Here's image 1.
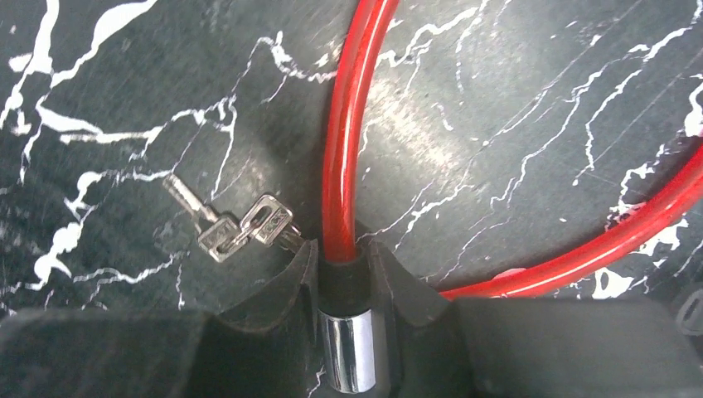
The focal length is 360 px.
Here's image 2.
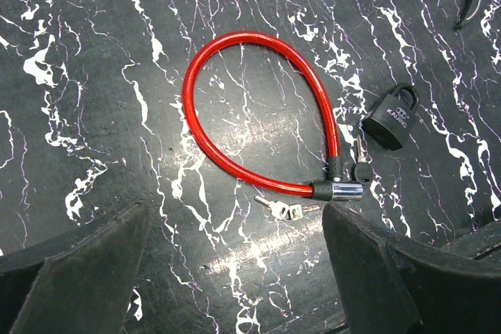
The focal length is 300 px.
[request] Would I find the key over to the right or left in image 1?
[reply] left
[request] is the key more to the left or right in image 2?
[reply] right
